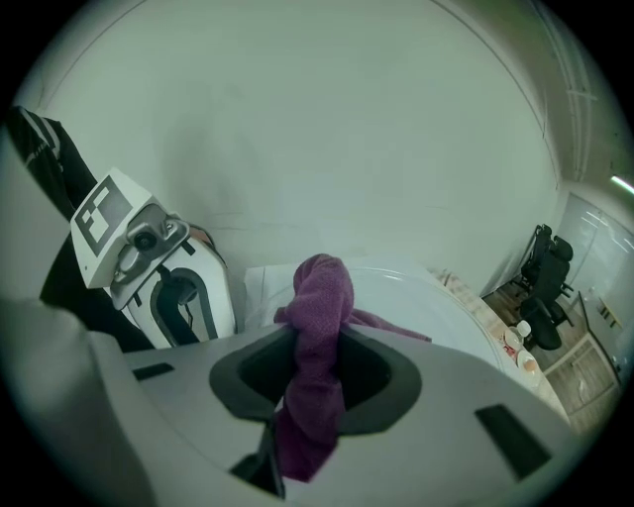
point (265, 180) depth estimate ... 0.407 m.
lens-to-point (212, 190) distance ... 0.387 m.
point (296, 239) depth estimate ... 0.521 m.
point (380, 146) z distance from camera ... 0.399 m.
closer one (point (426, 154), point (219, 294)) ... Point (219, 294).
